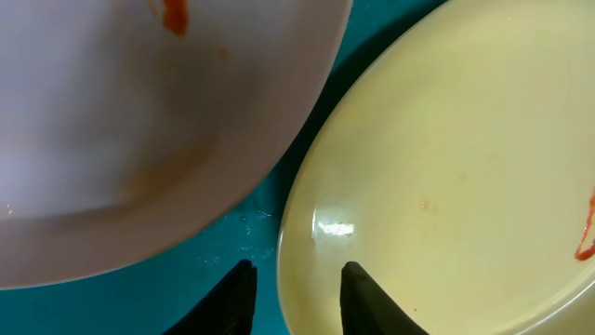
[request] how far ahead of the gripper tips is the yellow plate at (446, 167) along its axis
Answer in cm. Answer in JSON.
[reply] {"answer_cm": 2.9}
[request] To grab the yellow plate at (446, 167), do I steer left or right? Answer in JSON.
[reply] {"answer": "right"}
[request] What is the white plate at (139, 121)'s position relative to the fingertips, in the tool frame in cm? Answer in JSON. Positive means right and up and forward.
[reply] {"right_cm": -5.0, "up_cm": 4.3, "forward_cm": 2.2}
